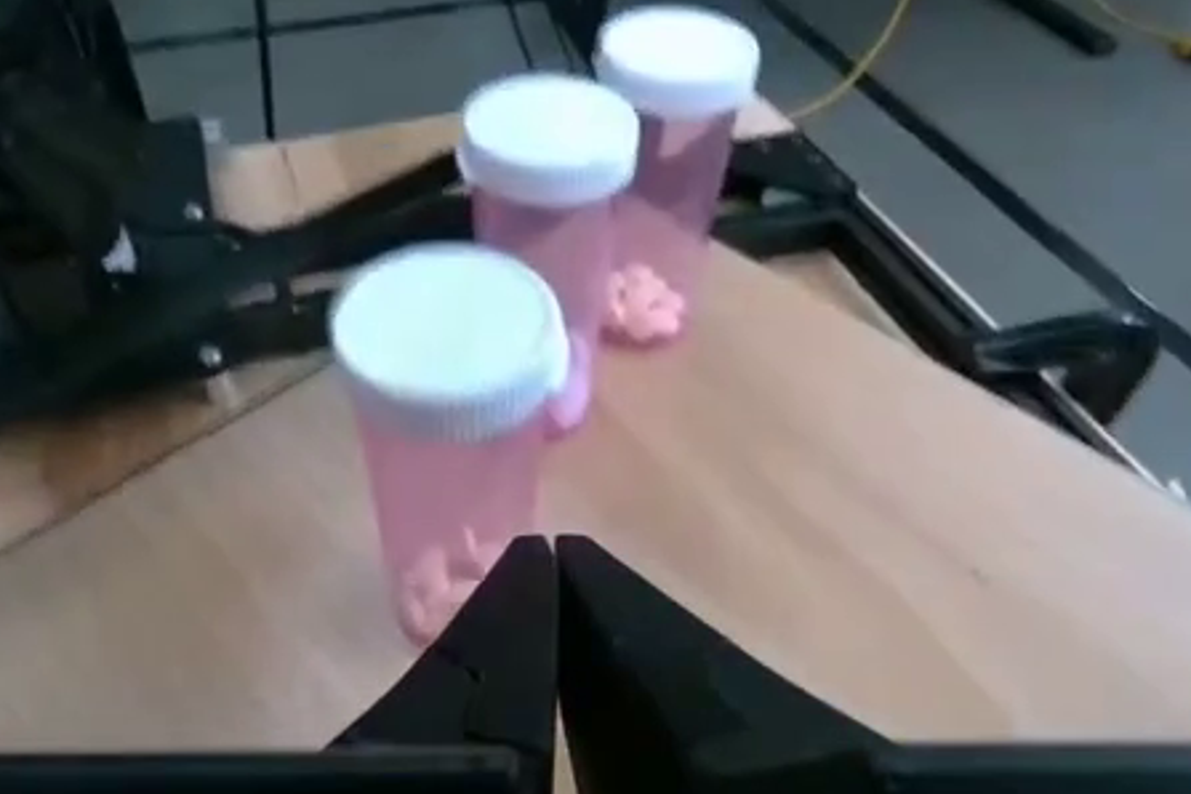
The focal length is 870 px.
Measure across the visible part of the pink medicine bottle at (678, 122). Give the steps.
Actual size ≈ 6.4 cm
Endpoints: (678, 6), (678, 334)
Size in the image = 334 - 6 = 328 px
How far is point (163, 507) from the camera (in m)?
0.155
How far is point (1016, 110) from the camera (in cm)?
216.2
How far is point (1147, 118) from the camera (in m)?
2.142
